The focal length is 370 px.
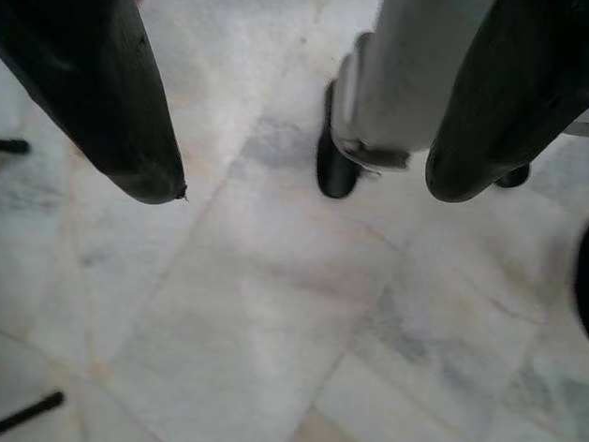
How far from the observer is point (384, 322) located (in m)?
0.61

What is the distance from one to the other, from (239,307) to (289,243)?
132mm

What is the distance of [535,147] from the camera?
74 mm

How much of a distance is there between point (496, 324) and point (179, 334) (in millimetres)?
521

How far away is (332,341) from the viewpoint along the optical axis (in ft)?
1.98

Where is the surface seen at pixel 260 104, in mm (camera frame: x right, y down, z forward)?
(-53, -184, 594)

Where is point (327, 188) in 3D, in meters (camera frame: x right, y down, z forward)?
(0.051, -0.050, 0.582)

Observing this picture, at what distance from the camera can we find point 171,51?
0.58 m

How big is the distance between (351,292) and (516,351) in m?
0.29

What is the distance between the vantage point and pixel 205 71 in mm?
588

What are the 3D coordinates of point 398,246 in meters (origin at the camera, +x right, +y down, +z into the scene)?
(0.168, 0.042, 0.606)

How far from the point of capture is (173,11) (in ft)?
1.91

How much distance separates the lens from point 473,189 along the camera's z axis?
3.70 inches

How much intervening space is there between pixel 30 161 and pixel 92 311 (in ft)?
0.85

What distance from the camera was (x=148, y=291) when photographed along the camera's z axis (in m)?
0.60

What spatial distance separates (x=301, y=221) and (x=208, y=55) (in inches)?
11.76

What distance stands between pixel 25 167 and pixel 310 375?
1.857 ft

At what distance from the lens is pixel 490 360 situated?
24.08 inches
